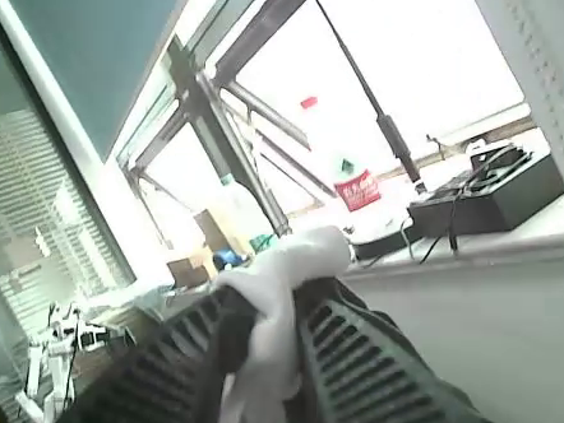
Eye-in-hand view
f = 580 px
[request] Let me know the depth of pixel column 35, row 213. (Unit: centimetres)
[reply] 207.8 centimetres
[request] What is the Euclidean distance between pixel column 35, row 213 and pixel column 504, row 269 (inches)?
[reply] 71.7 inches
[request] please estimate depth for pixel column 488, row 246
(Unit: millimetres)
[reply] 646 millimetres
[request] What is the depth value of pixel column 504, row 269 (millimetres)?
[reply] 644 millimetres
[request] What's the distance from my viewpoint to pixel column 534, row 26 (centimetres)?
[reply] 47.5 centimetres
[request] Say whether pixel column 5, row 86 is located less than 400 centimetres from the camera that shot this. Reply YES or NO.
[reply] YES
